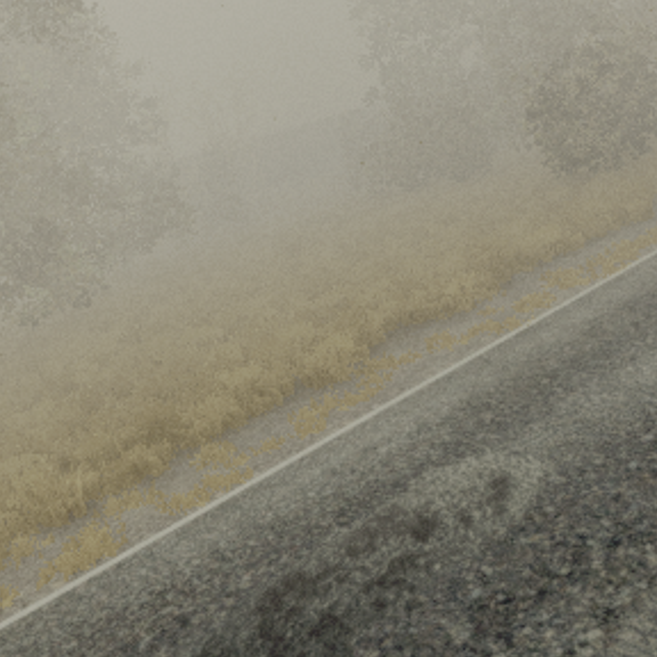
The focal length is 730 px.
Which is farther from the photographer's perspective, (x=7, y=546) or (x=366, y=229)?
(x=366, y=229)

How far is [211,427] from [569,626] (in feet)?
21.3

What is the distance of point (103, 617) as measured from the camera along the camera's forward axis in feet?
22.2

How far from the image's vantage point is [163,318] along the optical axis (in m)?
19.5

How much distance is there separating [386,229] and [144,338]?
30.4 ft

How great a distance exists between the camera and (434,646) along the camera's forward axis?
5376 mm

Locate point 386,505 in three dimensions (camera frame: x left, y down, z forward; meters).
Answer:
(-0.46, 1.53, 7.31)

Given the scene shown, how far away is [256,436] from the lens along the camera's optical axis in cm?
1055

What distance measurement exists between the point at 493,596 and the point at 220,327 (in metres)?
11.8

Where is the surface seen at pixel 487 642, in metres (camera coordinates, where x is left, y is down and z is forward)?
(-0.93, 1.90, 5.31)

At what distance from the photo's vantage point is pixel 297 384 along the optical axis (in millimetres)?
12290

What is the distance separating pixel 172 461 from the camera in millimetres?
10464

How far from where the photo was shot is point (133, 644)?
246 inches

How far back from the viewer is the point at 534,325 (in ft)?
37.5

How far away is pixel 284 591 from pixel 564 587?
2.10 m

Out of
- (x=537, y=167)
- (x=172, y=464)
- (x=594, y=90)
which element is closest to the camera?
(x=172, y=464)

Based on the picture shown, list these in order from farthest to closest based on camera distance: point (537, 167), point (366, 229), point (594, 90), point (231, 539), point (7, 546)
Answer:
point (537, 167) > point (366, 229) > point (594, 90) > point (7, 546) > point (231, 539)

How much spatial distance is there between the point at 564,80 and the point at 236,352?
1408 centimetres

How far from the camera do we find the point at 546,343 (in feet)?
34.2

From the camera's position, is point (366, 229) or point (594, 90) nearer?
point (594, 90)

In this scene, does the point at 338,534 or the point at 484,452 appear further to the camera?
the point at 484,452

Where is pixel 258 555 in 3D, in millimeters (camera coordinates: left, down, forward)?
(686, 1957, 7063)

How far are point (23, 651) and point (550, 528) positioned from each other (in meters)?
4.46
